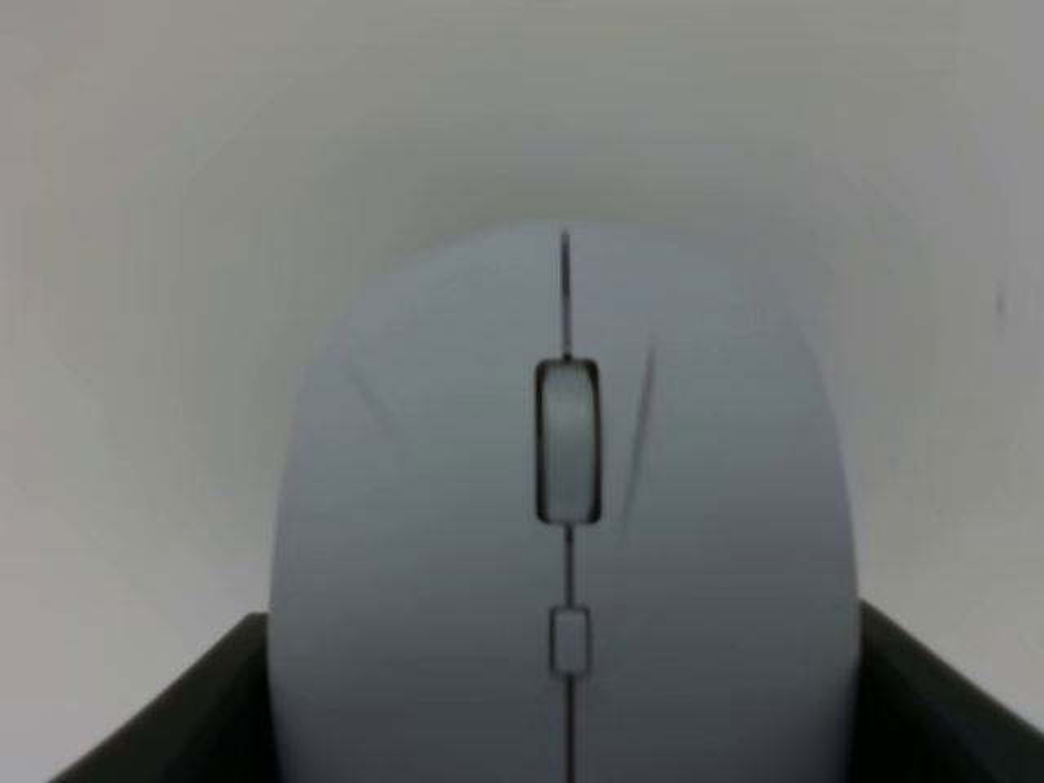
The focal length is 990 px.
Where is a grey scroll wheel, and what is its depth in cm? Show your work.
Pixel: (566, 382)
Opposite edges: (568, 359), (568, 524)
Apparent size = 524 - 359 = 165 px
True size ~ 1.6 cm
Depth = focal length * true size / apparent size = 990 * 1.6 / 165 = 9.6 cm
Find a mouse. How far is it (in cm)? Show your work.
Pixel: (563, 561)
Opposite edges: (279, 503), (847, 503)
Apparent size = 847 - 279 = 568 px
True size ~ 5.7 cm
Depth = focal length * true size / apparent size = 990 * 5.7 / 568 = 9.9 cm
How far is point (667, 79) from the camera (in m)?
0.151
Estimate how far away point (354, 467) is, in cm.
9.8
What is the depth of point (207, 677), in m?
0.103
